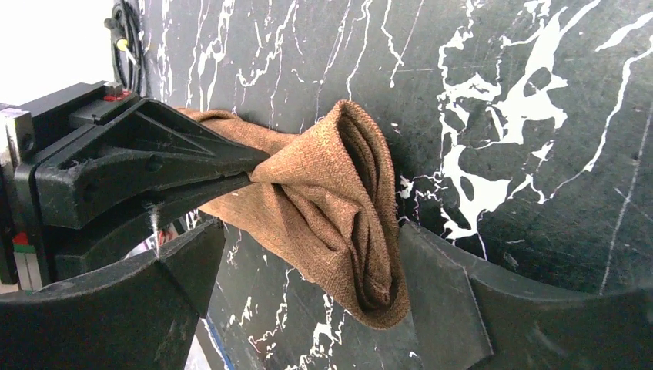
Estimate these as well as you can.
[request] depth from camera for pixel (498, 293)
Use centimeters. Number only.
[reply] 6.7
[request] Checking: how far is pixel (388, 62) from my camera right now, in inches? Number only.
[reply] 5.8
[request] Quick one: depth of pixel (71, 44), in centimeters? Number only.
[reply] 52.1
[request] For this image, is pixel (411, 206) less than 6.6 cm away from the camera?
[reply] No.
